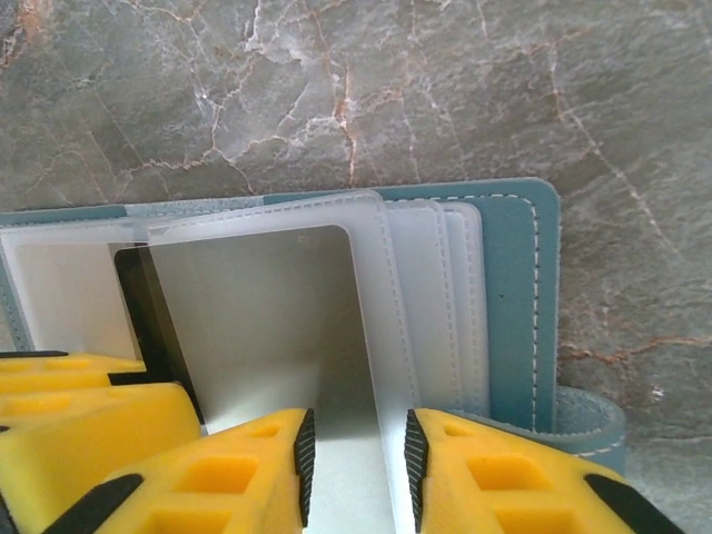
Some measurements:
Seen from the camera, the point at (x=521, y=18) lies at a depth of 0.071 m.
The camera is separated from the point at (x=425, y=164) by 0.083 m.
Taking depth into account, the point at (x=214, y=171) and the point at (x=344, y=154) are 0.033 m apart.
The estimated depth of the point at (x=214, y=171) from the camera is 0.101 m.
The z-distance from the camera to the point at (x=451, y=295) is 0.082 m.
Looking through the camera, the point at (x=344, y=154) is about 0.088 m away.
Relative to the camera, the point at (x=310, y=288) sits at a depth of 0.090 m.
